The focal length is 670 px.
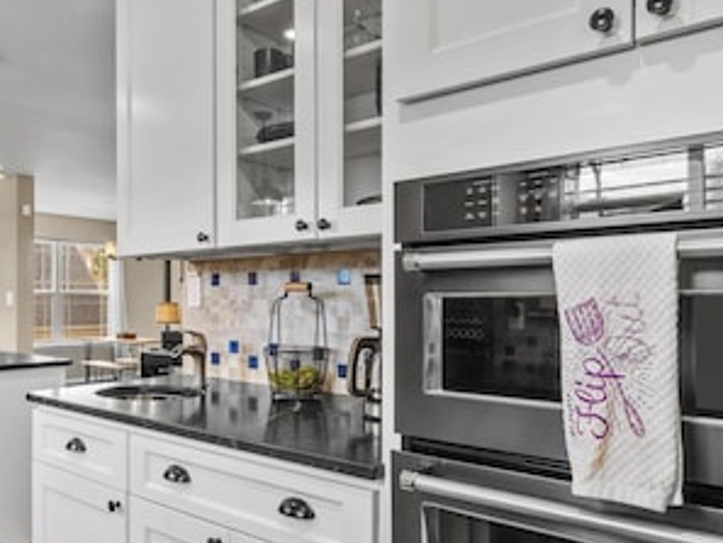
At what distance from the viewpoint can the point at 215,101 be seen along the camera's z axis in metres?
1.99

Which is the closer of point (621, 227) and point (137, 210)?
point (621, 227)

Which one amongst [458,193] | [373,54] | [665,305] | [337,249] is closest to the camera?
[665,305]

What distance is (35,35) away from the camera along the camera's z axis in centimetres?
310

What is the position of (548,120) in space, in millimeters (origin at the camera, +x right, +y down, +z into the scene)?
(292, -239, 1110)

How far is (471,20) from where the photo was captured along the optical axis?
118 cm

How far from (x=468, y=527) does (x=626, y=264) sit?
511mm

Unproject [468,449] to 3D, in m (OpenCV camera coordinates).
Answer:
(0.18, 0.31, 1.17)

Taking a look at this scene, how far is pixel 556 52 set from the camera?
42.8 inches

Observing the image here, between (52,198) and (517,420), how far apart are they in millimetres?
7686

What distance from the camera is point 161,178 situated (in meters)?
2.16

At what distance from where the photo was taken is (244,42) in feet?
6.50

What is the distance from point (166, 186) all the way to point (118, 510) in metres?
1.02

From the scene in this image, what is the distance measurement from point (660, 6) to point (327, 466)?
95 centimetres

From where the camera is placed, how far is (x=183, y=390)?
88.8 inches

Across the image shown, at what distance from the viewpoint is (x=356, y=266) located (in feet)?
7.00

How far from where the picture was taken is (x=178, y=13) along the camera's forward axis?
2.13 metres

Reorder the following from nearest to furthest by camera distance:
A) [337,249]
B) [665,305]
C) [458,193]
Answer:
[665,305], [458,193], [337,249]

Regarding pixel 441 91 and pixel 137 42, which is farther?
pixel 137 42

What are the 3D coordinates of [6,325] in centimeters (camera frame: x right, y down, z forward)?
(-342, 52, 604)

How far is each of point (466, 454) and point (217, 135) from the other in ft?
4.13

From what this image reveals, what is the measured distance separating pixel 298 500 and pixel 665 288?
0.81 metres

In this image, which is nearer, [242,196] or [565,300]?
[565,300]
